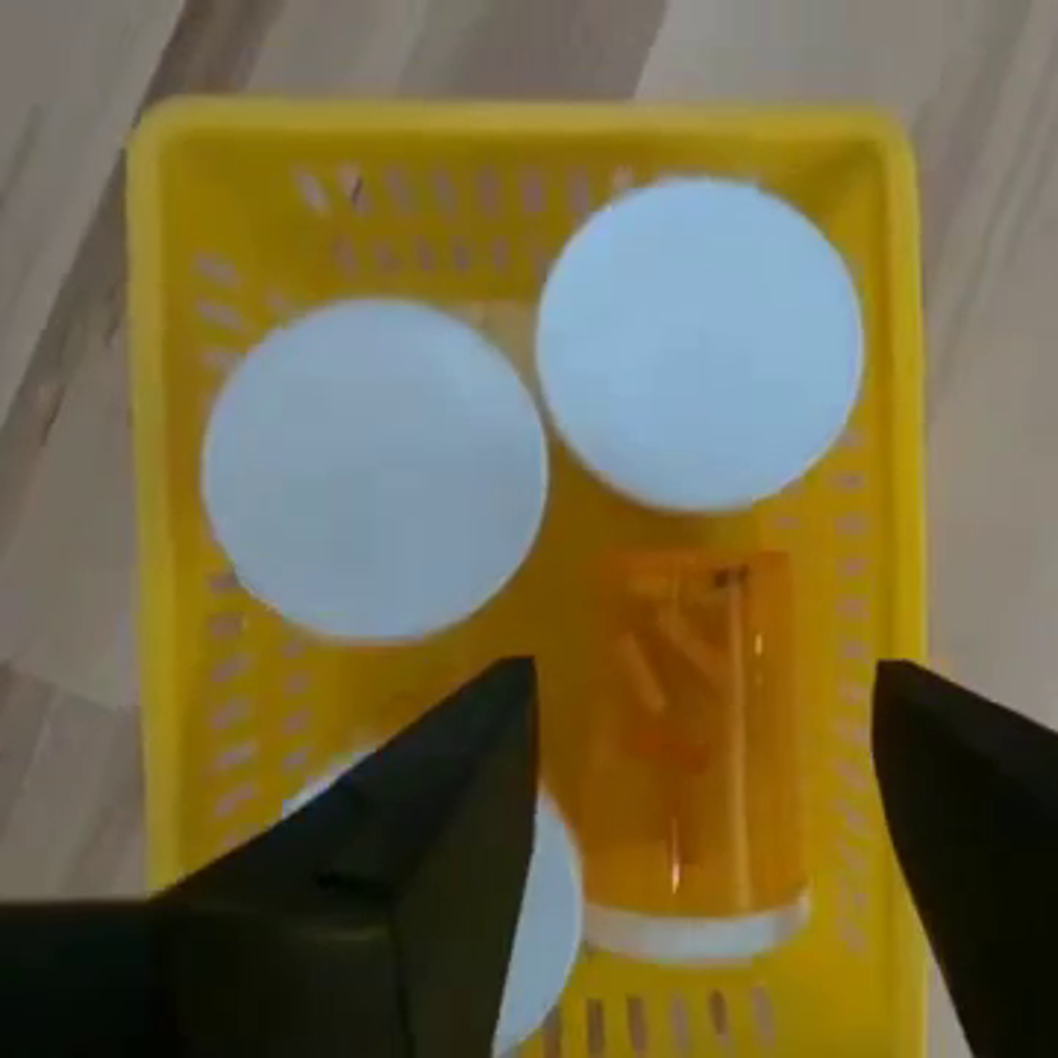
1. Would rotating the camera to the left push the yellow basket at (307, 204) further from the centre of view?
no
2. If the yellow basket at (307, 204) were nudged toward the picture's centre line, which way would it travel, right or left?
right
